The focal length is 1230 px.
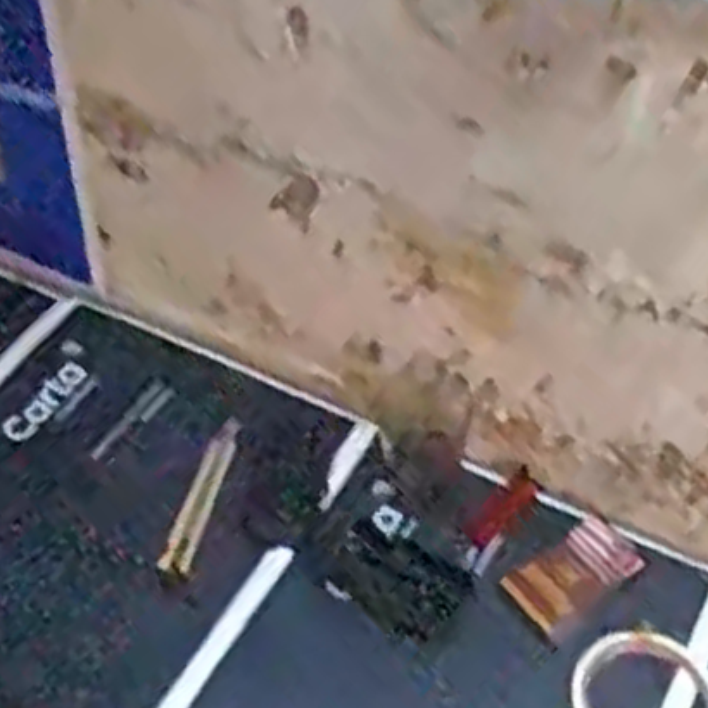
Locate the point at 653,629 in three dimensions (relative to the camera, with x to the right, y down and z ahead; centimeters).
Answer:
(20.8, 19.1, 85.5)

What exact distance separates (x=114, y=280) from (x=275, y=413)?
202mm

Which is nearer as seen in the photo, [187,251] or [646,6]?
[646,6]

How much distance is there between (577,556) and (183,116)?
43.5cm

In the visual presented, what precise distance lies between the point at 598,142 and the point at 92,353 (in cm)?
48.2

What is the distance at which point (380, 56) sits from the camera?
80.7 centimetres

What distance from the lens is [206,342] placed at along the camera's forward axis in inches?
41.11

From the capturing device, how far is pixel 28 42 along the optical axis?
1086 mm

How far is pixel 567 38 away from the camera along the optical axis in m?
0.710

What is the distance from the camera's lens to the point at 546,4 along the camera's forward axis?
2.319 feet

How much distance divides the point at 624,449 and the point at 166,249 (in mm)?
403

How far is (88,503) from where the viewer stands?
3.251 feet

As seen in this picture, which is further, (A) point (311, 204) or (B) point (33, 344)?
(B) point (33, 344)

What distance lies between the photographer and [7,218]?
1.204 metres

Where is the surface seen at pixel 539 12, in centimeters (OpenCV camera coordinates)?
(10.8, -19.8, 71.3)

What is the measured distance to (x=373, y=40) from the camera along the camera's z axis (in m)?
0.802

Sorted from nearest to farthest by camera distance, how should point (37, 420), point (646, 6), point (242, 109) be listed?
point (646, 6)
point (242, 109)
point (37, 420)

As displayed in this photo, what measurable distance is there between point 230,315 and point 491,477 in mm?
260

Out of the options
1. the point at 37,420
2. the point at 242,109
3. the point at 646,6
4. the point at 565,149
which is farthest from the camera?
the point at 37,420

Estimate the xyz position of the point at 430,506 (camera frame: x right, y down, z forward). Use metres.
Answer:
(0.059, 0.117, 0.941)

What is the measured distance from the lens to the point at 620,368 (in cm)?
86.7

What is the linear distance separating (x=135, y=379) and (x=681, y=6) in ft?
1.801
